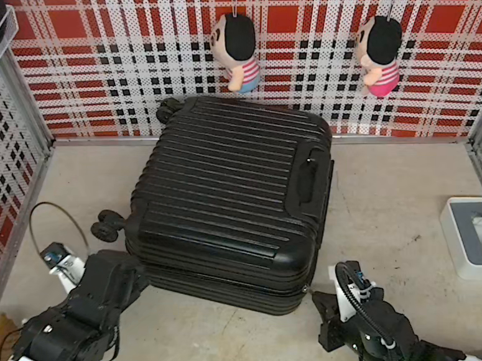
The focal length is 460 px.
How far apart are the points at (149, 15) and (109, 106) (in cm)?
30.1
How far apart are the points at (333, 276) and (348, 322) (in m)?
0.08
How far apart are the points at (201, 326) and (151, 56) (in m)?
0.63
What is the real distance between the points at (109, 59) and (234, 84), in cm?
32.7
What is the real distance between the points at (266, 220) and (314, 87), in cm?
50.2
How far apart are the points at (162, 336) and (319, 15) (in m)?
0.76
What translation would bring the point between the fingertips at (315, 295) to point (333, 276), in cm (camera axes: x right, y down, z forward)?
1.7, -5.0, -7.6
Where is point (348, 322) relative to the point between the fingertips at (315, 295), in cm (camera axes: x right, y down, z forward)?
3.6, 1.8, -10.5
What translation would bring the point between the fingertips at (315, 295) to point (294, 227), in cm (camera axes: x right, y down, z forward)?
-4.0, -12.4, -1.0
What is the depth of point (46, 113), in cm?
120.5
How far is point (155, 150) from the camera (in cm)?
93.5
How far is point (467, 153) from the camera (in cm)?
122.2
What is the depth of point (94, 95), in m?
1.17
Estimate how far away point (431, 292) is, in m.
0.95
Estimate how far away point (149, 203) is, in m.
0.83
